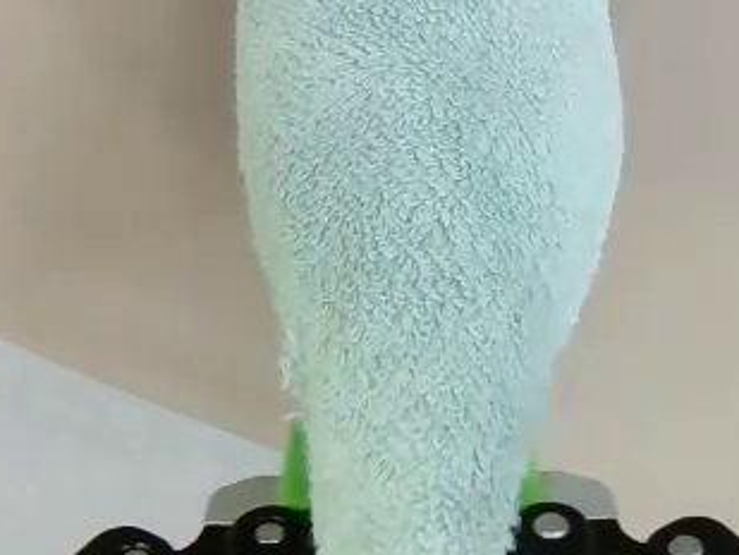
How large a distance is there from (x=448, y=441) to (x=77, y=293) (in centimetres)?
20.6

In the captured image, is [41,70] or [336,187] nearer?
[336,187]

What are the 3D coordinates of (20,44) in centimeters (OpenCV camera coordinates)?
(-10.7, -7.0, 24.1)

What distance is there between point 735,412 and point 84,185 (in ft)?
0.86

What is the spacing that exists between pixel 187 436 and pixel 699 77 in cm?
134.5

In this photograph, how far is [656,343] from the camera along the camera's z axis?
0.31 m

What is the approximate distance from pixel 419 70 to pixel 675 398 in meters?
0.24

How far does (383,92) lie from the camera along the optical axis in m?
0.12

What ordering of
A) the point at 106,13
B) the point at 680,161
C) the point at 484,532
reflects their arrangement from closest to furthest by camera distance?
the point at 484,532 → the point at 106,13 → the point at 680,161

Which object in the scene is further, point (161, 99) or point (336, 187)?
point (161, 99)

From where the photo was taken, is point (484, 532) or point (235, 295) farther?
point (235, 295)

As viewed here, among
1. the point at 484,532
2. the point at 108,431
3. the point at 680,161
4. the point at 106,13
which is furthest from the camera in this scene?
the point at 108,431

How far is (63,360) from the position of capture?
11.79 inches

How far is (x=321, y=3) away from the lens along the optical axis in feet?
0.41

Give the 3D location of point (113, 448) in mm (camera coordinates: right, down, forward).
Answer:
(-465, 312, 1506)

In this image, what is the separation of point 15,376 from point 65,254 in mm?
1275

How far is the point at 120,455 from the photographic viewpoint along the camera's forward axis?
4.966 feet

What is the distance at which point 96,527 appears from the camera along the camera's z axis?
63.47 inches

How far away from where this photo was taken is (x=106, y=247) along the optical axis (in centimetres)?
27.8

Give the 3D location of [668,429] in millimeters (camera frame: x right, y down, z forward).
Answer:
(119, 62, 329)

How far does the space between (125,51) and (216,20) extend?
2.9cm

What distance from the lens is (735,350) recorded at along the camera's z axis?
311mm

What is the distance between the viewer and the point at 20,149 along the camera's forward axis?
258mm
